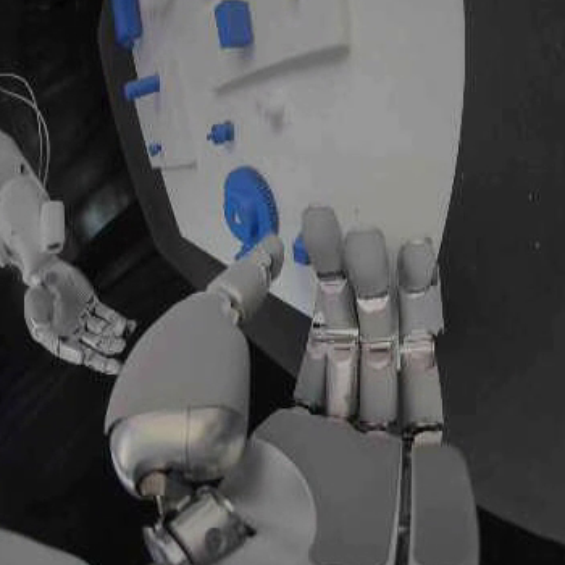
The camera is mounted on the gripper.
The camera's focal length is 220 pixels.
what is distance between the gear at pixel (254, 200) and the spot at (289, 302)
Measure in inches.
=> 3.5 inches
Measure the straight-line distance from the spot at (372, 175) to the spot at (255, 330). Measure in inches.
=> 10.9 inches
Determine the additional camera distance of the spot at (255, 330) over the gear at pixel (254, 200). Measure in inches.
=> 7.1 inches
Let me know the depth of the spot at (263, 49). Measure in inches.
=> 3.9 inches
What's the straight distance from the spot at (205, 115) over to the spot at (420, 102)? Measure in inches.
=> 6.9 inches
